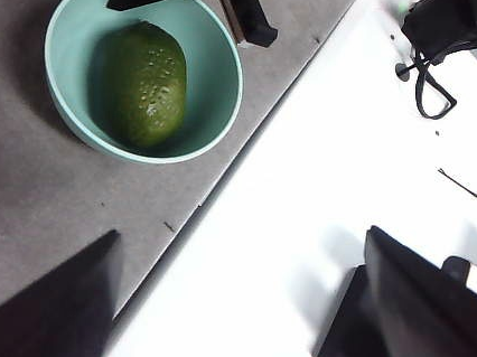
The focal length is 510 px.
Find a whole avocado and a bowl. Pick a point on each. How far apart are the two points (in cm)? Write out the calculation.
Whole avocado: at (145, 83), depth ≈ 29.5 cm
Bowl: at (72, 91), depth ≈ 31.9 cm
Offset across the image ≈ 5.0 cm
Depth offset = 31.9 - 29.5 = 2.4 cm
Distance = sqrt(offset across the image^2 + depth offset^2) = sqrt(5.0^2 + 2.4^2) = 5.5 cm
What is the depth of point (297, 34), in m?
0.444
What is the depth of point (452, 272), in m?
0.446
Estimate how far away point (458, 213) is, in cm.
48.7
